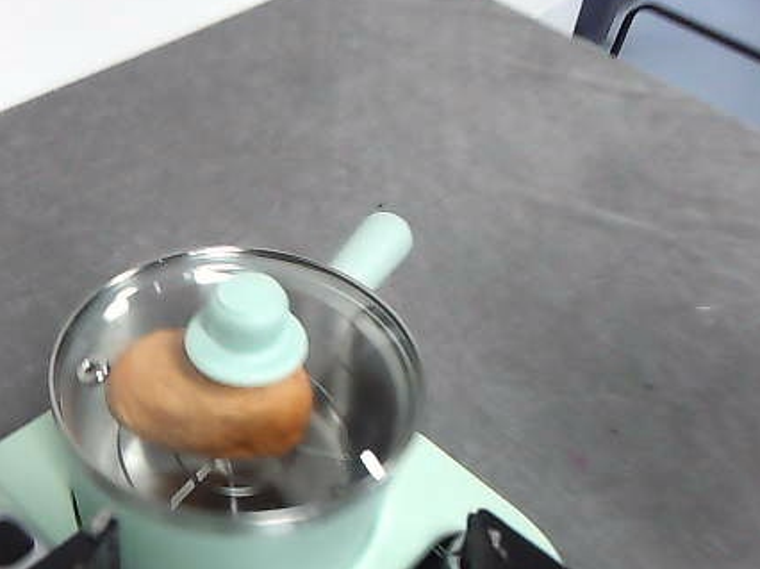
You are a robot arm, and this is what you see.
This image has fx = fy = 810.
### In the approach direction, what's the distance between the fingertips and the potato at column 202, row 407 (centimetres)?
20.0 cm

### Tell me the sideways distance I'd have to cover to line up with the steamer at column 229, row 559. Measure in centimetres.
2.7 cm left

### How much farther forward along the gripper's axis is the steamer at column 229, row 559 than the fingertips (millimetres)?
160 mm

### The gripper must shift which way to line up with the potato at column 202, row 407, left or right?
left

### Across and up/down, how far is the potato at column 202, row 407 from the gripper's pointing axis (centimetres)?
4.0 cm left; 7.1 cm down

